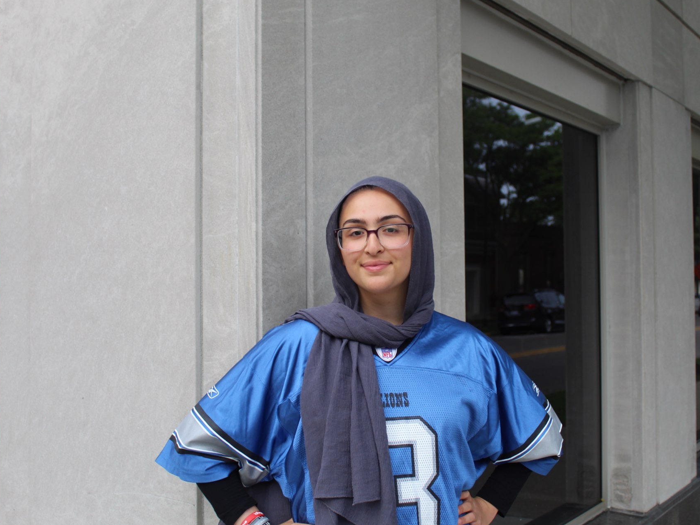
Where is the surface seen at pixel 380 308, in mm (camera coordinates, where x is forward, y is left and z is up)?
(2018, -93, -140)

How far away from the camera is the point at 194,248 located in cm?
251

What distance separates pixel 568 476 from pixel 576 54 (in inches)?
122

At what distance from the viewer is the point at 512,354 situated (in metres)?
7.38

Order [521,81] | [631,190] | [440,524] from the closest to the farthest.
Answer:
[440,524], [521,81], [631,190]

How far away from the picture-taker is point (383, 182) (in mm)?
1873

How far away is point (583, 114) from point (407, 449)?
3790 millimetres

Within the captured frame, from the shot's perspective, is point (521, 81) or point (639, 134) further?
point (639, 134)

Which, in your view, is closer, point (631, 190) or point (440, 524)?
point (440, 524)

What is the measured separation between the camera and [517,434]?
2.03 meters

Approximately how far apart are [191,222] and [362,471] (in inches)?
48.6

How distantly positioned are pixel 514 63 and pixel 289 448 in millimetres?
2914

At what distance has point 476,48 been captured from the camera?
363cm

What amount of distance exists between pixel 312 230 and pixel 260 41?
2.28 feet

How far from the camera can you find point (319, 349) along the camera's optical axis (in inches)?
72.9

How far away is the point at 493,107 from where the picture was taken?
11.3 meters

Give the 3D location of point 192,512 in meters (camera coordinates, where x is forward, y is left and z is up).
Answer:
(2.45, 0.57, -0.91)

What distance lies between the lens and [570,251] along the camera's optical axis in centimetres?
529

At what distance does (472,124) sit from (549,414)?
11443 mm

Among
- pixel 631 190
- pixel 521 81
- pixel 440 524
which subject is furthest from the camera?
pixel 631 190

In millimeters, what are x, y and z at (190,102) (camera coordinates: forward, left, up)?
(2549, 606, 609)

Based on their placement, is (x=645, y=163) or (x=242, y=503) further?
(x=645, y=163)

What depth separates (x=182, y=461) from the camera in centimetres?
185
